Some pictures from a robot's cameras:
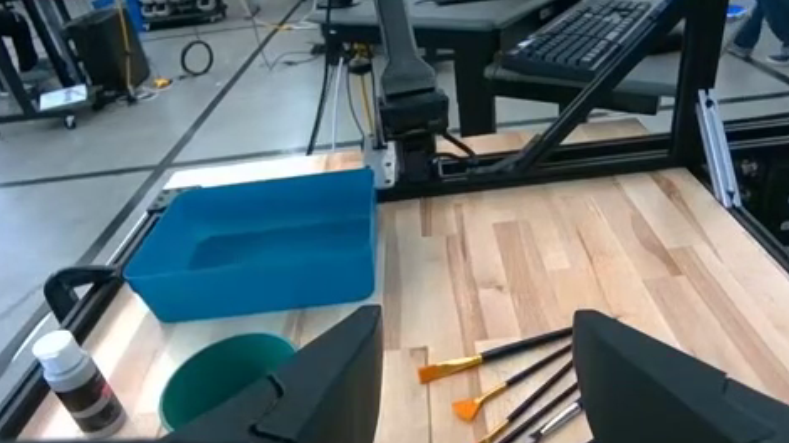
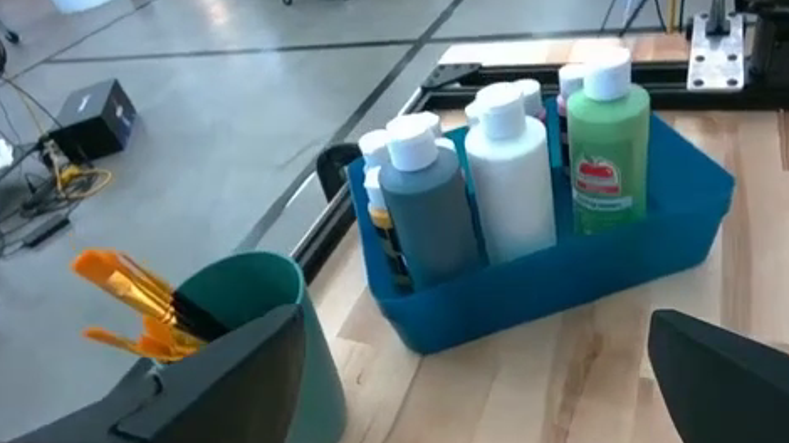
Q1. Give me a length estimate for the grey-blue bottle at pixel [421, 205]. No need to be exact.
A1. Around 105 mm.

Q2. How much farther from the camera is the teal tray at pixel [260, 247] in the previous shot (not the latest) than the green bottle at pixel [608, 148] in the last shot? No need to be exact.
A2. 348 mm.

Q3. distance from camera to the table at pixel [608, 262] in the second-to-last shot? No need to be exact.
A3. Around 576 mm.

